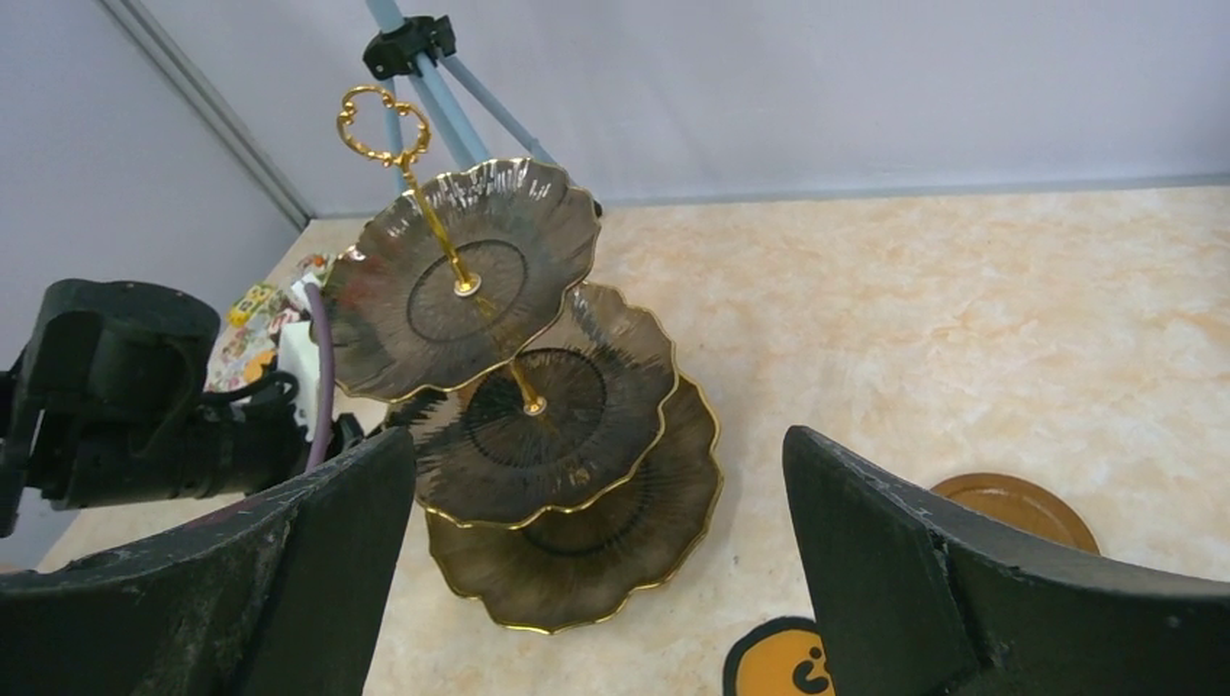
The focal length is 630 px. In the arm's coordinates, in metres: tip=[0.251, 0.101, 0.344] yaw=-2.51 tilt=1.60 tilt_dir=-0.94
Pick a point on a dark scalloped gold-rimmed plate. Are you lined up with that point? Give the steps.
Dark scalloped gold-rimmed plate: pixel (553, 573)
Going straight down, the gripper lands: below the picture
Error right in the picture ≈ -0.136 m
Error up in the picture ≈ 0.109 m
Picture right, in the arm's axes = (cos(yaw), sin(yaw)) = (cos(-2.51), sin(-2.51)) = (-0.807, -0.590)
Picture up, in the arm's axes = (-sin(yaw), cos(yaw)) = (0.590, -0.807)
Move = error right × picture right + error up × picture up = -0.136 × (-0.807, -0.590) + 0.109 × (0.590, -0.807) = (0.174, -0.008) m
Goal = tip + move = (0.251, 0.101) + (0.174, -0.008) = (0.425, 0.093) m
Distance to move = √(0.174² + (-0.008)²) = 0.174 m
Lined up (within 0.02 m)? 0.174 ≥ 0.02, so no
